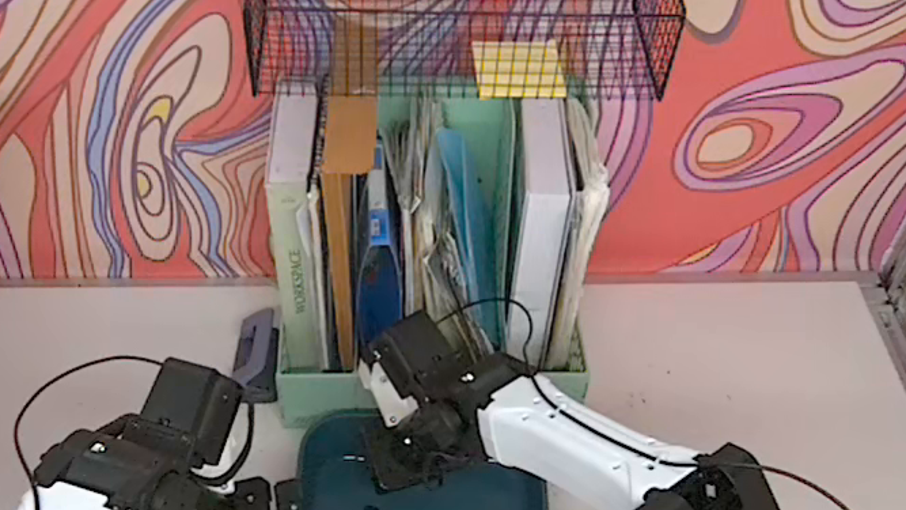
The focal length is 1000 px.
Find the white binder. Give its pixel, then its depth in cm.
(539, 238), 97.1 cm
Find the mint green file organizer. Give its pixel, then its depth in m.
(385, 208), 0.982 m
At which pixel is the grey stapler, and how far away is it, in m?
(257, 371), 1.078 m
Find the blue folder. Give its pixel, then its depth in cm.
(381, 282), 97.8 cm
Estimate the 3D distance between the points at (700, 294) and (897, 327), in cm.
24.6
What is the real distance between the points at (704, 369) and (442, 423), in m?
0.479
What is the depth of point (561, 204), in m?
0.941
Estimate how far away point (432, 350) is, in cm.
86.0
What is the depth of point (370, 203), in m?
0.983
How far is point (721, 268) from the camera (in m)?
1.268
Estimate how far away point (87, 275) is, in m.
1.254
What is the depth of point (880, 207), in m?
1.196
